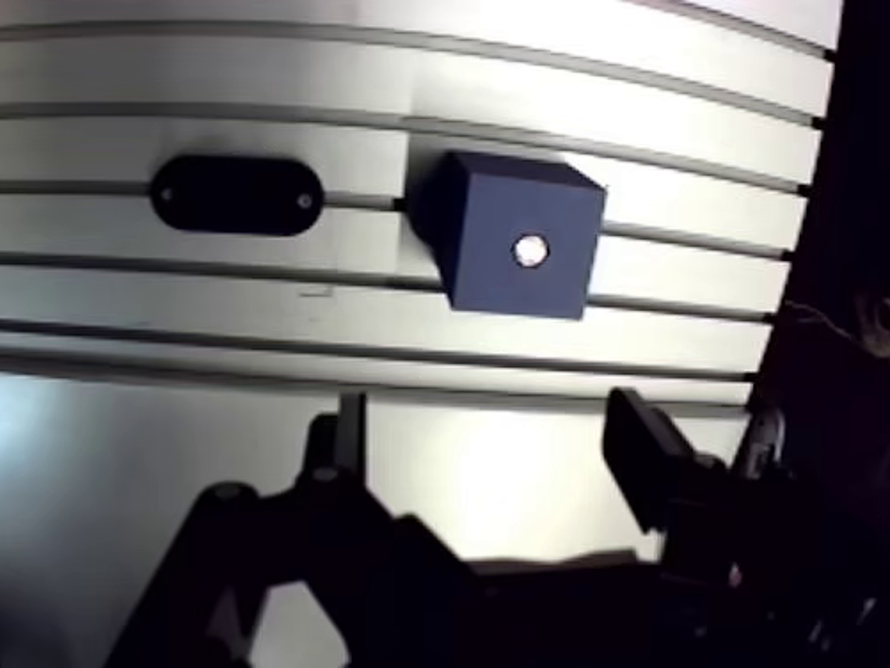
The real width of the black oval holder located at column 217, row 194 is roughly 4.5 cm.
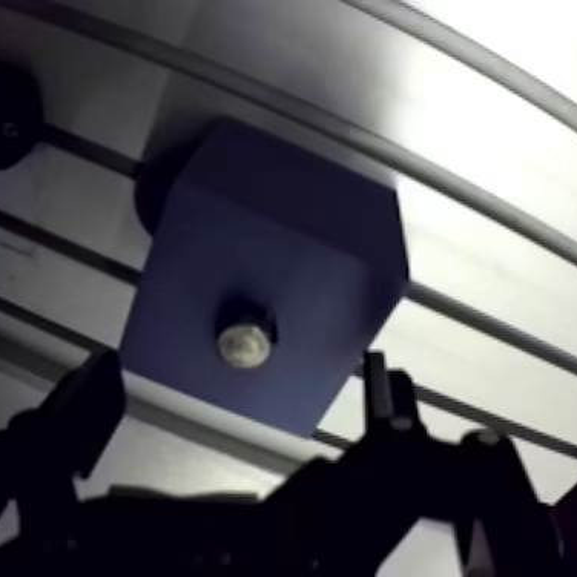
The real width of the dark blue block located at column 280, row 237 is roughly 7.4 cm.
